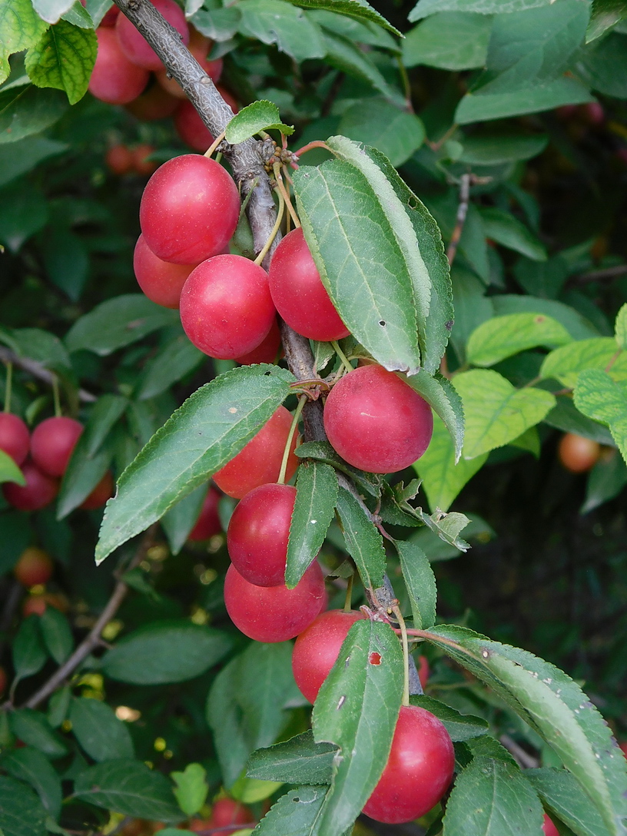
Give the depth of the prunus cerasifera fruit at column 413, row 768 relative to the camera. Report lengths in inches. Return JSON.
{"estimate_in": 9.0}
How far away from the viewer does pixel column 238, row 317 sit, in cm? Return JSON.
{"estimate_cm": 24.2}
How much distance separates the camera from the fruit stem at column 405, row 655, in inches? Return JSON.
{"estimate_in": 9.3}
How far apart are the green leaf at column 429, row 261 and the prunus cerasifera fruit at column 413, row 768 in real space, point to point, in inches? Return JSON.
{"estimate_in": 4.2}
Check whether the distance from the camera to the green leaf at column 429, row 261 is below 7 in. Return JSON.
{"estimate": false}
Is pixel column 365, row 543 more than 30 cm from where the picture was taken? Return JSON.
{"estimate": false}
